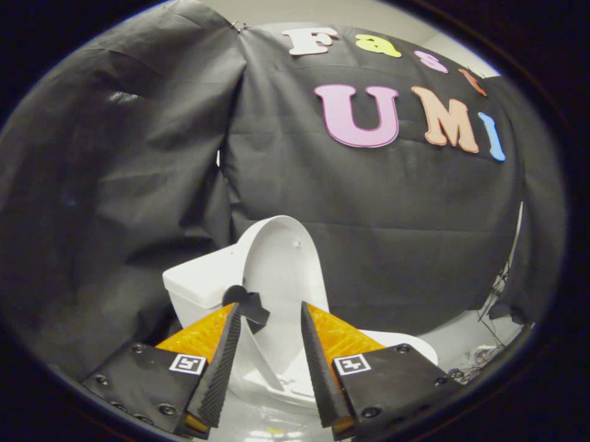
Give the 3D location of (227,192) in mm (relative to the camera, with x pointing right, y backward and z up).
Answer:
(-240, -682, 119)

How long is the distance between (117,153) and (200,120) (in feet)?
0.97

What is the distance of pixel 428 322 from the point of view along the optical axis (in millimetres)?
684

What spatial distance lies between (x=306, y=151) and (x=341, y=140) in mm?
135

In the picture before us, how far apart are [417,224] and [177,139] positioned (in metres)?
0.86

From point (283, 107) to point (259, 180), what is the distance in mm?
351

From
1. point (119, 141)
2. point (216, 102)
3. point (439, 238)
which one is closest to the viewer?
point (119, 141)

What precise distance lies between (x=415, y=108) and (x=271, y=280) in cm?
83.6

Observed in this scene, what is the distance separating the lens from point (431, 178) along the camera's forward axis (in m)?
0.61

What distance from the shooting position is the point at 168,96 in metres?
0.41

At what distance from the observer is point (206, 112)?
52.8cm

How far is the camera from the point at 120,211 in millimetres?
329

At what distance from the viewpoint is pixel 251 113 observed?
670mm

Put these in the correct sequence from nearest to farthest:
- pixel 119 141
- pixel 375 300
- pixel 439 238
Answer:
pixel 119 141
pixel 439 238
pixel 375 300

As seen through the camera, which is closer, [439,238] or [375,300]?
[439,238]

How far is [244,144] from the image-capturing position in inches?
27.26

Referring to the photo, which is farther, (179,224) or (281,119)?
(281,119)

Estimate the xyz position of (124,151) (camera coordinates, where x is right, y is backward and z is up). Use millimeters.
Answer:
(-424, -343, 211)

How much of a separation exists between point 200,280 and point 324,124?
67.8cm

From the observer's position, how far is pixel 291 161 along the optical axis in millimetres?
684

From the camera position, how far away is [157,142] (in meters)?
0.42

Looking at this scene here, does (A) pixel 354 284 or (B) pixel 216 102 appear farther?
(A) pixel 354 284

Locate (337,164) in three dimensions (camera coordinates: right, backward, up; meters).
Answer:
(0.150, -0.661, 0.225)
